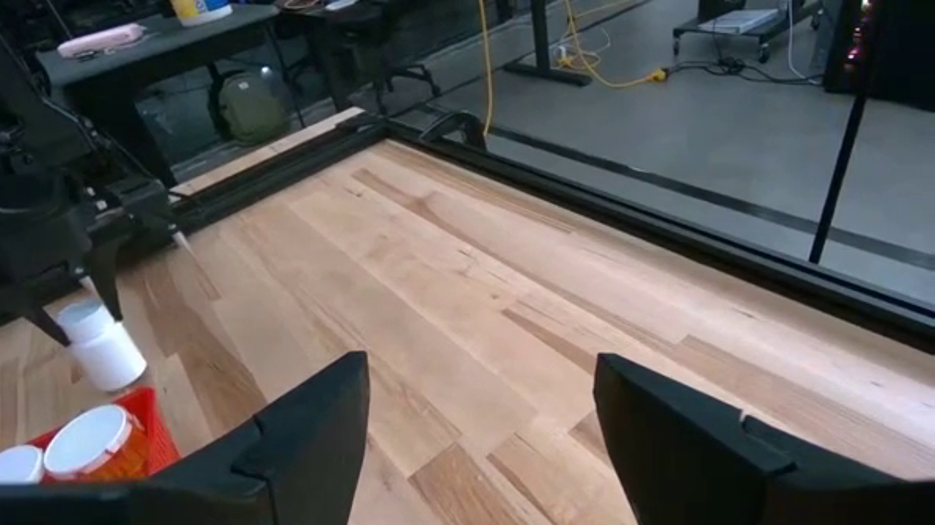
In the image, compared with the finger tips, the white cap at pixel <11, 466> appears lower.
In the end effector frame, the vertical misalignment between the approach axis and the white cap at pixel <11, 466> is 14.0 centimeters down.
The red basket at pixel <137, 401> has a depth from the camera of 32.6 centimeters.
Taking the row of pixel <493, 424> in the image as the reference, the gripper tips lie above it.
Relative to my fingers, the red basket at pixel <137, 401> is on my left.
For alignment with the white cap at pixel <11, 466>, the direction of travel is left.
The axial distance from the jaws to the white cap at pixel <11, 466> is 13.3 centimeters.
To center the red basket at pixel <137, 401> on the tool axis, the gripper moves 20.8 centimeters left and 13.0 centimeters down.
